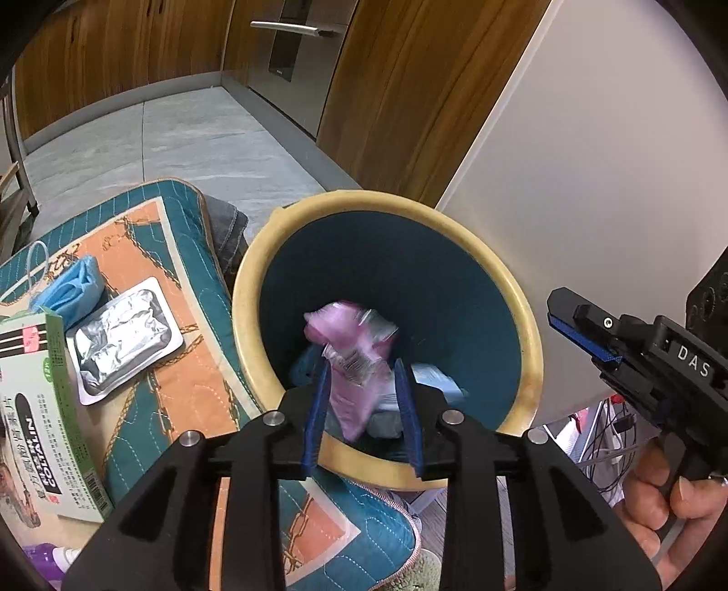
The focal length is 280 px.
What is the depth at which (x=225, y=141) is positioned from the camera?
0.712 meters

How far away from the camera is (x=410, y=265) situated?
1.027 ft

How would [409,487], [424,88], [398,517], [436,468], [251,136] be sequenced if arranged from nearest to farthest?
[436,468], [409,487], [398,517], [424,88], [251,136]

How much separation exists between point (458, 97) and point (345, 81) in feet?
0.903

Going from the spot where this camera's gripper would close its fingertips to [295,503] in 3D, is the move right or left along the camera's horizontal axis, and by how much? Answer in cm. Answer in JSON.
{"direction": "left", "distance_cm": 3.7}

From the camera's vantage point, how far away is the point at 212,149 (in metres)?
0.673

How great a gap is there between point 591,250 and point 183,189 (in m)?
0.420

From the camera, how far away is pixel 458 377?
0.996 ft

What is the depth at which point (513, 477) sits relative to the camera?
2.38 inches

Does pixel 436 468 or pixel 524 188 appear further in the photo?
pixel 524 188

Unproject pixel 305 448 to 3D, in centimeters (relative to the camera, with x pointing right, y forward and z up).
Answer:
(-1.5, 6.8, -4.1)

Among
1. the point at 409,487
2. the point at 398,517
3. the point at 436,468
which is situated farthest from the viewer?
the point at 398,517

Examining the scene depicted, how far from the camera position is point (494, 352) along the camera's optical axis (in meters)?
0.255

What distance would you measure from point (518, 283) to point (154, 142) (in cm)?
106.1

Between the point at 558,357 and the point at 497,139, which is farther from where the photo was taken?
the point at 558,357

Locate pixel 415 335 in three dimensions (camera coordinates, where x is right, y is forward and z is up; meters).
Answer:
(0.076, 0.377, -0.050)

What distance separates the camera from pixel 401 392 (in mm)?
97

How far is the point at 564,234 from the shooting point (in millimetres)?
203

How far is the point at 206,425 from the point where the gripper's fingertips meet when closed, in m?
0.100

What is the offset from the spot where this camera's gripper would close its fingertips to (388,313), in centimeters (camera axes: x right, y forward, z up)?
(3.8, 24.6, 1.4)

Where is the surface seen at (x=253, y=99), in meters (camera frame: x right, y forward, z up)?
(-0.404, 0.804, 0.755)

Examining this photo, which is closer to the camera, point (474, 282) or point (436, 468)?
point (436, 468)

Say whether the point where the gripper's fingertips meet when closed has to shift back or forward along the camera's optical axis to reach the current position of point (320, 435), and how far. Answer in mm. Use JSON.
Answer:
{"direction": "back", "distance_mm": 46}

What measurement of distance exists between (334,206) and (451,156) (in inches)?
9.71

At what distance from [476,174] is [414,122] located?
0.706ft

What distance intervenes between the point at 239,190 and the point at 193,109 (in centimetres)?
70.3

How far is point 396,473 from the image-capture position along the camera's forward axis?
126mm
